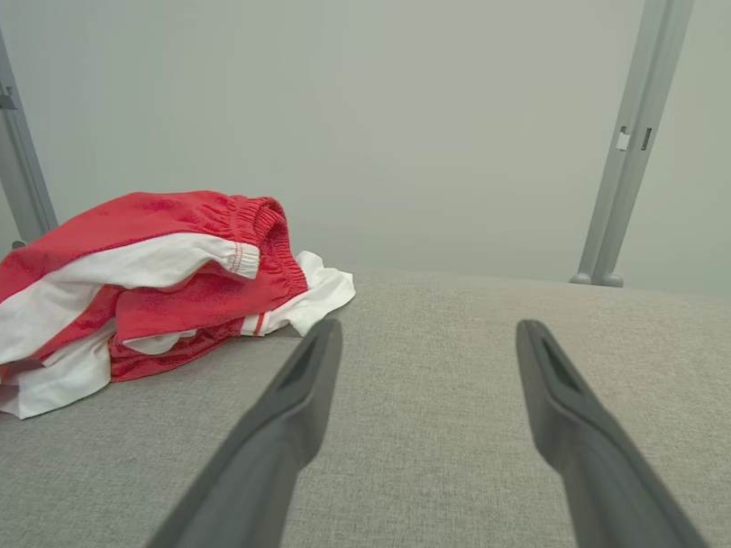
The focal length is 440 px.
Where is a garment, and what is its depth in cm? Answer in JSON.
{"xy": [136, 287], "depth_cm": 26.2}
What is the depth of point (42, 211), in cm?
72.1
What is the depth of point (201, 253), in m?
0.270
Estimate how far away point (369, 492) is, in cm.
22.3
